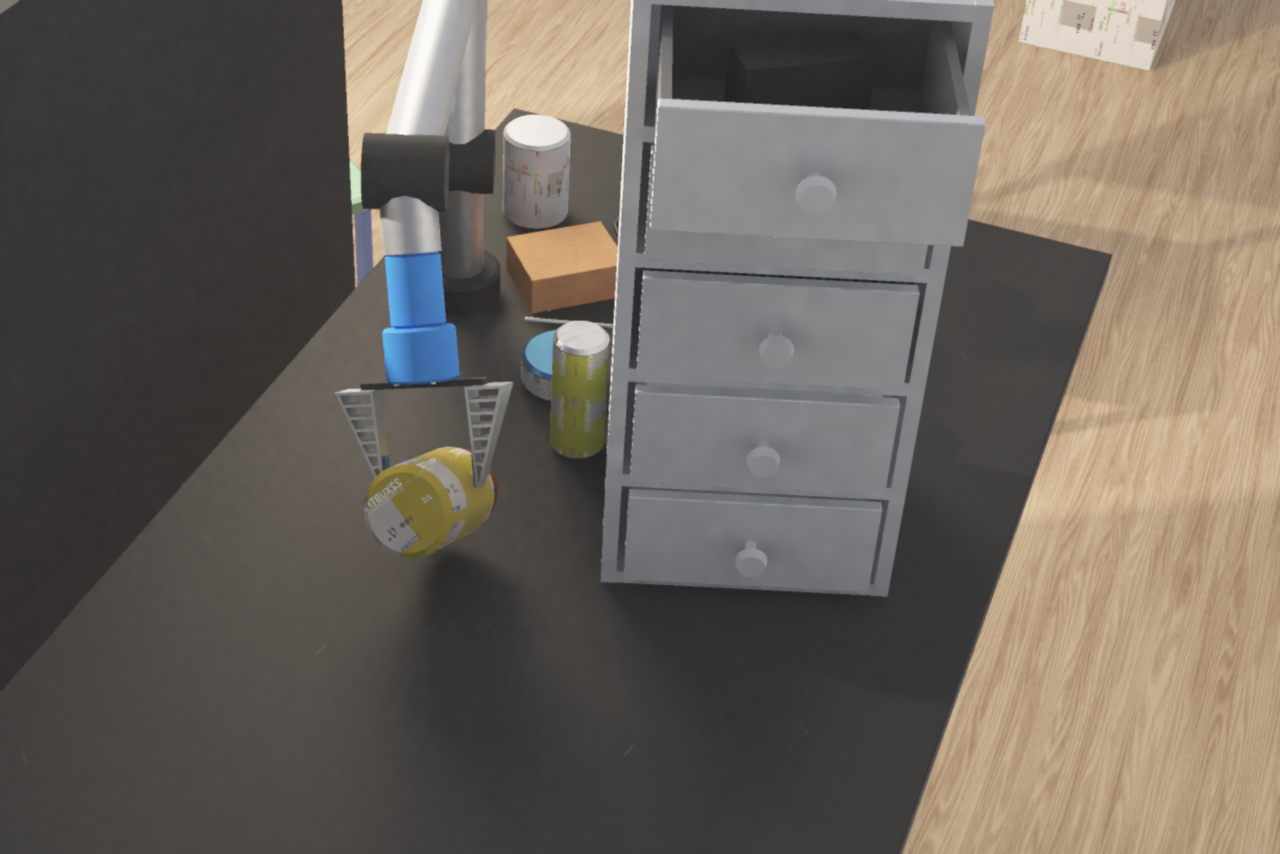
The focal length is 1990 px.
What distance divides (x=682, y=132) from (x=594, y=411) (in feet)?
1.937

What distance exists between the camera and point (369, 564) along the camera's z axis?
5.936ft

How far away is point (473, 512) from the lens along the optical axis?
1751 millimetres

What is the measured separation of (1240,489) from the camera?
3426mm

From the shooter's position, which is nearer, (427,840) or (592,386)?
(427,840)

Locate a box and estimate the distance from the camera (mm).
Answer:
(563, 266), 2117 mm

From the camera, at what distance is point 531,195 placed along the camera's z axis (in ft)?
7.255

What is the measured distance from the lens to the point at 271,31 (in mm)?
2312

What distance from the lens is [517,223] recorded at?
2241mm

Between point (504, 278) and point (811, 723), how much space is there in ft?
2.292

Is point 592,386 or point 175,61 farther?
point 175,61

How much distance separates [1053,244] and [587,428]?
0.672 meters

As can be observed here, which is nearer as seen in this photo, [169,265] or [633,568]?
[633,568]

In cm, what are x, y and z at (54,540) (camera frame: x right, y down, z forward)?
(-63.3, 12.3, 215.6)

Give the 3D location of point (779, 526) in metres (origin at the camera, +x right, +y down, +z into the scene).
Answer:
(0.122, 0.087, 1.746)

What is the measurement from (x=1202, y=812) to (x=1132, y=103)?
2058 mm

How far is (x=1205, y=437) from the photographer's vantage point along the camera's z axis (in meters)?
3.532

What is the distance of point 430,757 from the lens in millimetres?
1636
